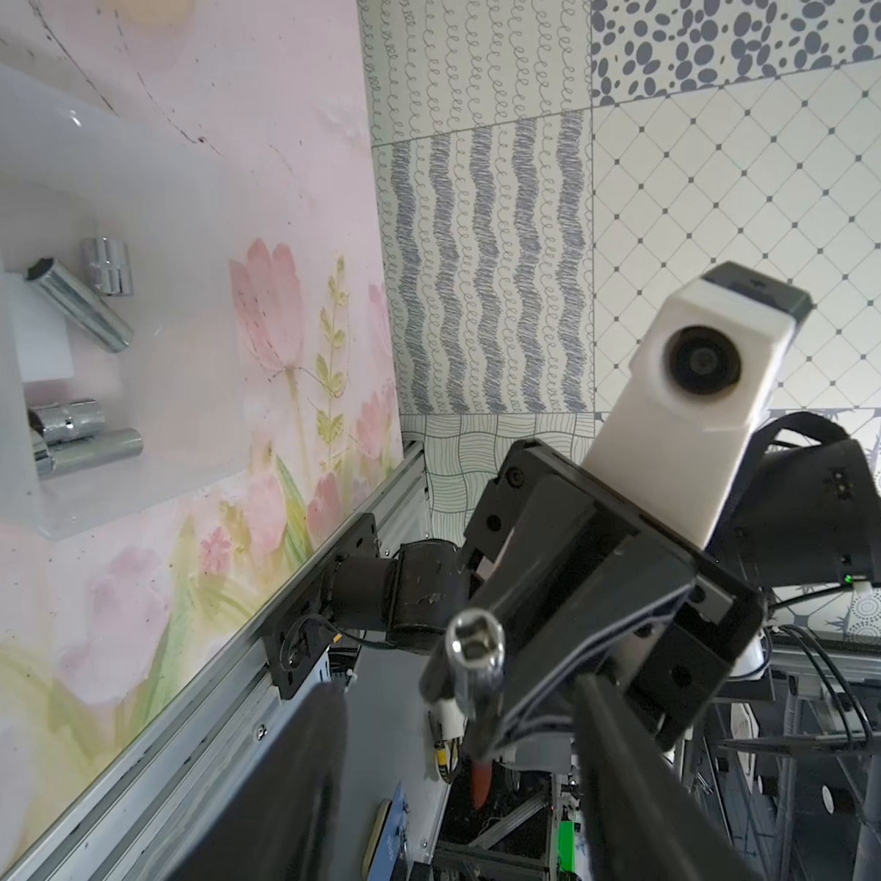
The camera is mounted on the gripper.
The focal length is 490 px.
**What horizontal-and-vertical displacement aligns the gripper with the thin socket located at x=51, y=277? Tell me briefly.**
Approximately 18.3 cm to the left and 4.5 cm up.

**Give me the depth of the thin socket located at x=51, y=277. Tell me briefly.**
Roughly 22.2 cm.

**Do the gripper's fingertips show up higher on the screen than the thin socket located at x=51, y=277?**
No.

